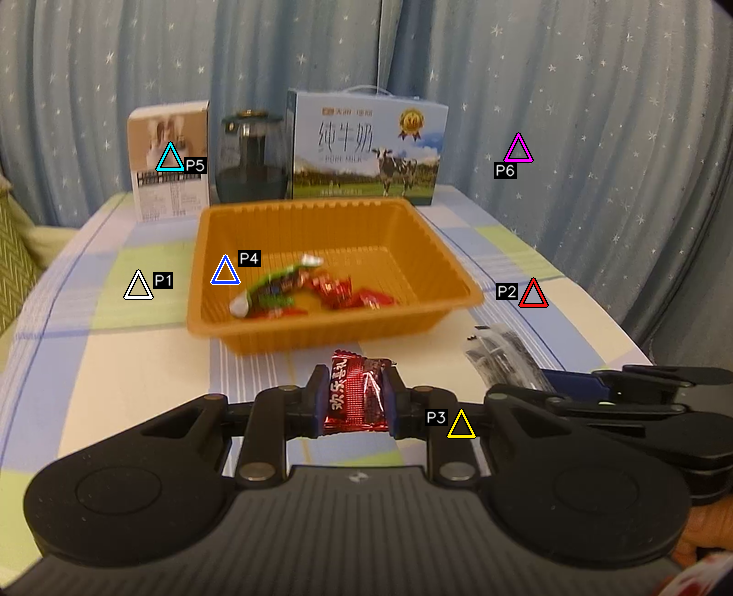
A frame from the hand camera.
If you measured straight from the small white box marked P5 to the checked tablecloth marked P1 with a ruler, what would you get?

22.0 cm

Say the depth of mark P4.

38.7 cm

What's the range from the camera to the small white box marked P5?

45.0 cm

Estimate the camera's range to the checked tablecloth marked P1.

36.6 cm

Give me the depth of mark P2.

45.1 cm

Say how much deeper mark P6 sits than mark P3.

69.0 cm

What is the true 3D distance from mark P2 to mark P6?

51.8 cm

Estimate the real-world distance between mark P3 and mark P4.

36.4 cm

